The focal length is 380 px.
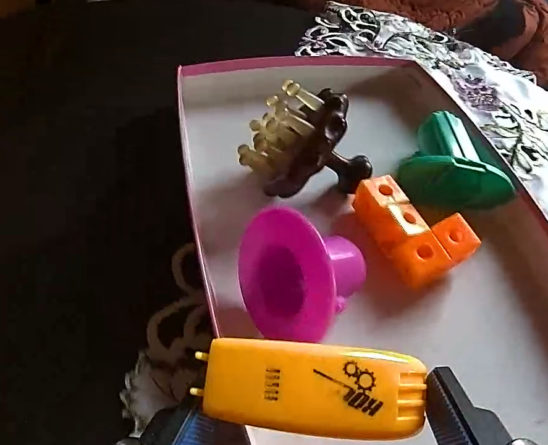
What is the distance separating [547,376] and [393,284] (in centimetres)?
10.3

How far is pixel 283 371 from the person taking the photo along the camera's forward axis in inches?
3.80

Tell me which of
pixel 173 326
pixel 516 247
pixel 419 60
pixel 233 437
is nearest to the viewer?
pixel 233 437

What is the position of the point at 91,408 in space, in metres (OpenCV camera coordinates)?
(-0.082, 0.076, 0.137)

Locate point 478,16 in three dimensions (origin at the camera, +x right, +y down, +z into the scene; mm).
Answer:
(363, -406, 566)

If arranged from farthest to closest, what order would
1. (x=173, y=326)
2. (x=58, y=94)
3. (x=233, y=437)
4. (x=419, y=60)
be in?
1. (x=419, y=60)
2. (x=58, y=94)
3. (x=173, y=326)
4. (x=233, y=437)

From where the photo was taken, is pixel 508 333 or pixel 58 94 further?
pixel 58 94

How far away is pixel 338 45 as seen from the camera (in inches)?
13.72

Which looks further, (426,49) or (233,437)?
(426,49)

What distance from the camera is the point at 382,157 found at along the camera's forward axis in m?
0.242

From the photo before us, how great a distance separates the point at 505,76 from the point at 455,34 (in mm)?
234

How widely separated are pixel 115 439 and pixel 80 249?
3.94 inches

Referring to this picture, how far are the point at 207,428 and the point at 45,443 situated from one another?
0.309ft

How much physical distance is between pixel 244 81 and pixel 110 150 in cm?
10.4

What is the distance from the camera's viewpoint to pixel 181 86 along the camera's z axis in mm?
242

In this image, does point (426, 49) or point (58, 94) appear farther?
point (426, 49)

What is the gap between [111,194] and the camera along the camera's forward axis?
0.210 m

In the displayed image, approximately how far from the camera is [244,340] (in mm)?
105

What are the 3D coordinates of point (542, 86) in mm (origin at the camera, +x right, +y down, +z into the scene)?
(482, -275, 548)

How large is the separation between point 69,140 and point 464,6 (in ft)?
2.272

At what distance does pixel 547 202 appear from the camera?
0.784 ft

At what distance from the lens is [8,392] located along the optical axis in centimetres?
13.4

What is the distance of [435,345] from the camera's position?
16.3cm
